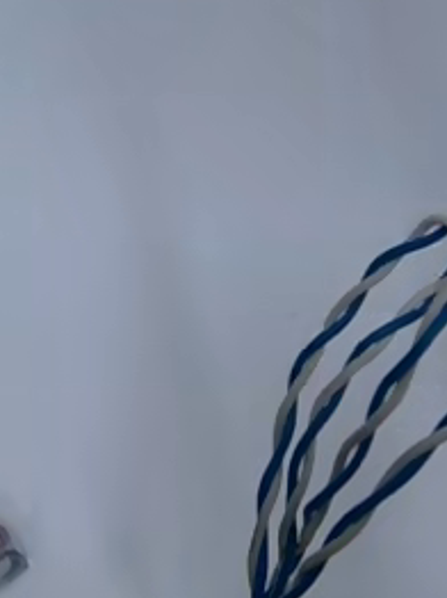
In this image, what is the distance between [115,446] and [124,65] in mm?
81

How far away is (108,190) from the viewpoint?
0.591 ft

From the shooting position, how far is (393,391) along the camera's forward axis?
183 mm

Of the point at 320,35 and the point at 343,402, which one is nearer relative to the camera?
the point at 320,35

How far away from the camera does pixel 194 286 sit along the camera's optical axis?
0.601 feet

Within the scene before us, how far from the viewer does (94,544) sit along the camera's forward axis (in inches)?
8.11

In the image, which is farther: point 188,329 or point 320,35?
point 188,329

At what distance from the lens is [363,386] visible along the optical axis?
0.184m

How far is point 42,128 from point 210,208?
0.037m

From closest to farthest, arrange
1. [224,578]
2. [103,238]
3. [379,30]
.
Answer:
1. [379,30]
2. [103,238]
3. [224,578]

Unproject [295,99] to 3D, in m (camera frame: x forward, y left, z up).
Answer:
(0.169, -0.014, 0.038)

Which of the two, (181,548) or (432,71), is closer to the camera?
(432,71)

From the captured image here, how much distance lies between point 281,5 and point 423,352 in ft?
0.239

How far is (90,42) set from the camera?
171 millimetres

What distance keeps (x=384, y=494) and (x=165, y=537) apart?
0.162 ft

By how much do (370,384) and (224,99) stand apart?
2.53 inches

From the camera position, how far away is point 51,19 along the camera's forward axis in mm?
171

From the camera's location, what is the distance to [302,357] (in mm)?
184

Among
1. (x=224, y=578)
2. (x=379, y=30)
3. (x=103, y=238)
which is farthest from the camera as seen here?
(x=224, y=578)

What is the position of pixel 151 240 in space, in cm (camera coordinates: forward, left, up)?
(18.2, 1.4, 1.2)

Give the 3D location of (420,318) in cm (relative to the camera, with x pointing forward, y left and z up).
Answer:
(17.7, -3.9, -0.4)

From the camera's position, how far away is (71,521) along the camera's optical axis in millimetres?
205
